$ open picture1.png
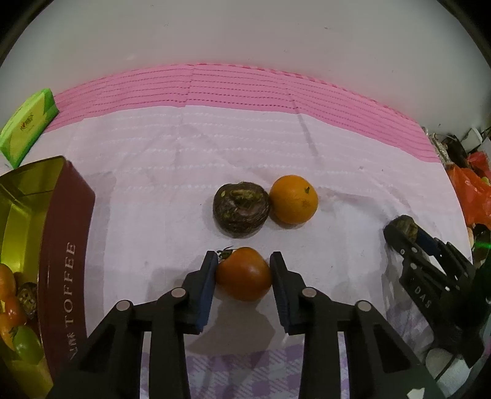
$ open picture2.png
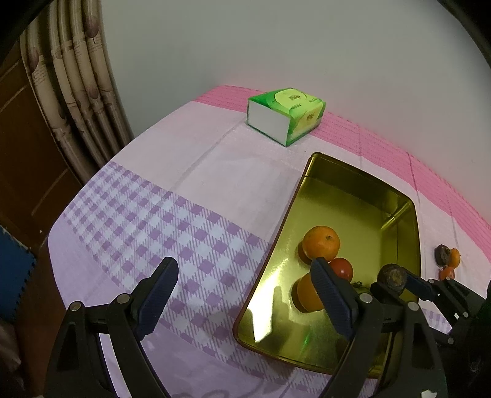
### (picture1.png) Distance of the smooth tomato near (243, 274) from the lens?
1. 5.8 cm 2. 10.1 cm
2. 10.1 cm

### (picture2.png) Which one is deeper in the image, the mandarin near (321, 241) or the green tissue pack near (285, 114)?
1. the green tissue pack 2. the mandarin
1. the green tissue pack

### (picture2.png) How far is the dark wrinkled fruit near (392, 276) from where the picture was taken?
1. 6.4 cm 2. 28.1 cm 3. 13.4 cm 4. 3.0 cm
3. 13.4 cm

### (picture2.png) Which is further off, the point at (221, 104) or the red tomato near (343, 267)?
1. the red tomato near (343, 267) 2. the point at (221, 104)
2. the point at (221, 104)

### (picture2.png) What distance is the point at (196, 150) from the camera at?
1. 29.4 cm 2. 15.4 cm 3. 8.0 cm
1. 29.4 cm

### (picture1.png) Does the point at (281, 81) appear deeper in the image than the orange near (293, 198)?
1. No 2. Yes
2. Yes

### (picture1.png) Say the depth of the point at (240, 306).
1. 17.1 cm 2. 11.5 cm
2. 11.5 cm

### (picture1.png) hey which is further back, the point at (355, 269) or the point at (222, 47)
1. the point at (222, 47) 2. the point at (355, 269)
1. the point at (222, 47)

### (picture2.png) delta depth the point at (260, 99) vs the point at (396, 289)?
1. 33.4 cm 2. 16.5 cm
2. 16.5 cm

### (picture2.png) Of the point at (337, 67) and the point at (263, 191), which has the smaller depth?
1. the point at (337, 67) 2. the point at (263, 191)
2. the point at (263, 191)

